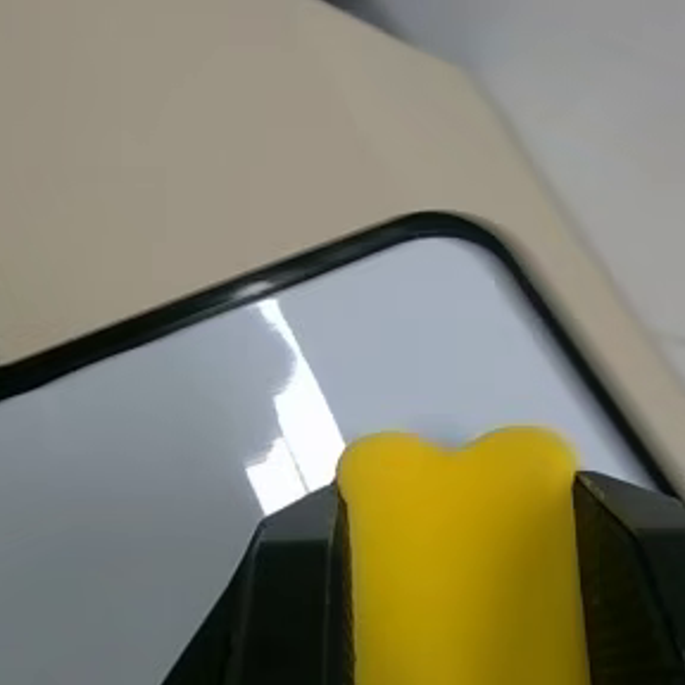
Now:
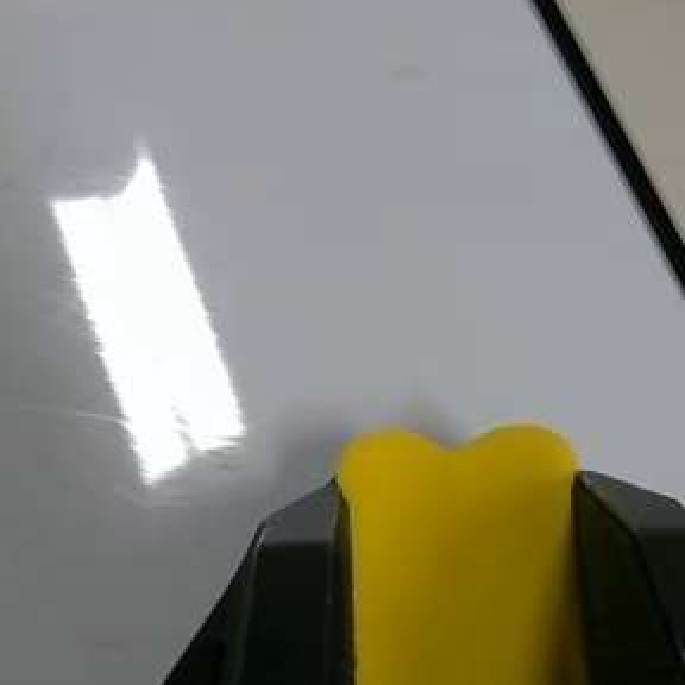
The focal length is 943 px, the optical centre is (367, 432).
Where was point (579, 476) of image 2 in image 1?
on the gripper
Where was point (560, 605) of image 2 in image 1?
moved
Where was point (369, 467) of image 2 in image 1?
moved
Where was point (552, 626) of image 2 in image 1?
moved
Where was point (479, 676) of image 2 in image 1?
moved
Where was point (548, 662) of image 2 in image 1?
moved
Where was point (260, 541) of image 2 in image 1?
on the gripper
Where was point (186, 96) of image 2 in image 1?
out of view
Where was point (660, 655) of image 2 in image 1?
on the gripper
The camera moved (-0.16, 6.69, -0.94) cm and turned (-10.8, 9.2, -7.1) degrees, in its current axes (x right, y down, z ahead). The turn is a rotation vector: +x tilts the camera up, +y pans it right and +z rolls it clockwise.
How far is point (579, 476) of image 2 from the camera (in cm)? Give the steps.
Same point in image 1: it moves with the camera, so can't triangulate
Depth ≈ 9.5 cm
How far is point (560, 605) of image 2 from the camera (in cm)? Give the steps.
Same point in image 1: it moved, so can't triangulate
Depth ≈ 9.1 cm
